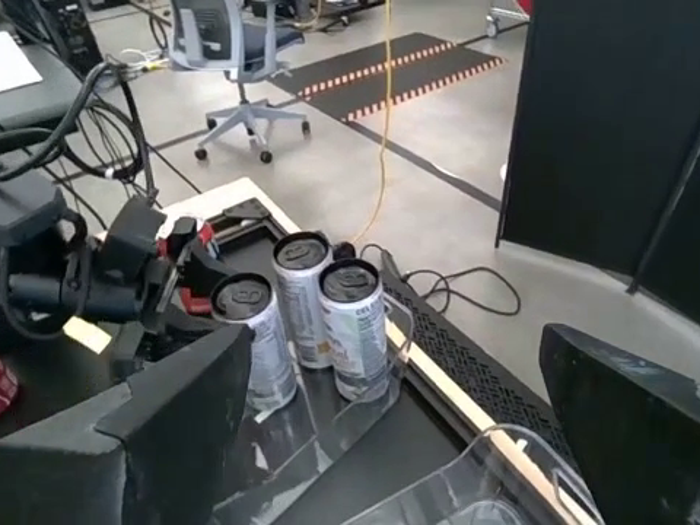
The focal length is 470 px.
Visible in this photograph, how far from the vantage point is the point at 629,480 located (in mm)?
78

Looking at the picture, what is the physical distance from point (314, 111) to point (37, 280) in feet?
9.836

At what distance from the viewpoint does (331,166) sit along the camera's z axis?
2.621m

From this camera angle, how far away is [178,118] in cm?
321.3

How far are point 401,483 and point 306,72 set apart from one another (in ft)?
12.374

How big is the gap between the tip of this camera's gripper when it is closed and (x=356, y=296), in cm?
29.6

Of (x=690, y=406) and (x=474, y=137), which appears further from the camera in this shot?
(x=474, y=137)

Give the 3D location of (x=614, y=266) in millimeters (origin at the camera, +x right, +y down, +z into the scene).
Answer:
(986, 13, 1753)

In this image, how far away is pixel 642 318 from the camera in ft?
5.346

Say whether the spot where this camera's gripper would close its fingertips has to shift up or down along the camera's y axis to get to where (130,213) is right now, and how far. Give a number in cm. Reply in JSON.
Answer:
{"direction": "up", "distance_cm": 5.8}

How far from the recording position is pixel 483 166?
2.489m

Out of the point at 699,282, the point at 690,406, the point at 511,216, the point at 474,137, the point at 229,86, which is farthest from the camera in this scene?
the point at 229,86

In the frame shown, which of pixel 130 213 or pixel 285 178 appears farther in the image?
pixel 285 178

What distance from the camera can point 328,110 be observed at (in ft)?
10.456

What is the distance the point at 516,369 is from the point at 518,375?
0.024 m

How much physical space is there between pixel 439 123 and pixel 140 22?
147.85 inches

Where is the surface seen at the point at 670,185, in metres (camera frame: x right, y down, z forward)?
(1.010, -0.242, 1.483)

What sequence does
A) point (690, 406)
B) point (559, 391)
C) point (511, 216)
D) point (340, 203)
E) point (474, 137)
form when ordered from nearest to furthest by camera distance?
1. point (690, 406)
2. point (559, 391)
3. point (511, 216)
4. point (340, 203)
5. point (474, 137)

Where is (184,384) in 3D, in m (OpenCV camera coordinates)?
(-0.026, 0.019, 0.075)

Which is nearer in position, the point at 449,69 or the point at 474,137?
the point at 474,137

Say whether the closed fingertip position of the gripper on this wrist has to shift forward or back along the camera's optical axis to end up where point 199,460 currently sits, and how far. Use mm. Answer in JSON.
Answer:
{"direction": "back", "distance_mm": 28}

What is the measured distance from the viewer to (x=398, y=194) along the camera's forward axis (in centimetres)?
236.1

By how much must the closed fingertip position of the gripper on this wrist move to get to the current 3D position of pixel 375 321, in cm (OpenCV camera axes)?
(1.2, 3.3, 31.4)

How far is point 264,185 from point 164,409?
253.4 cm

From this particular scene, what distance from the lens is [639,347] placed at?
1.535 metres

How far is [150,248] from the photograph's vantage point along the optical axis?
369 millimetres

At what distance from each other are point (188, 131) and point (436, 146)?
1.584 m
